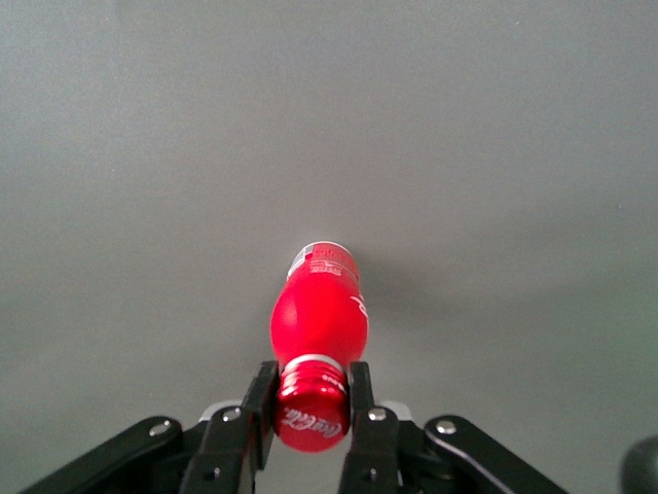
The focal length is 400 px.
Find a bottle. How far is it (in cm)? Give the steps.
Location: (319, 328)
Opposite edges: (272, 347), (364, 347)
Size in the image = 364 - 272 = 92 px
Actual size ~ 4.3 cm
Depth = focal length * actual size / size in the image = 400 * 4.3 / 92 = 18.7 cm
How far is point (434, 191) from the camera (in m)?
0.301
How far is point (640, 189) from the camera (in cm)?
30.3
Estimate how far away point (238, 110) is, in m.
0.287
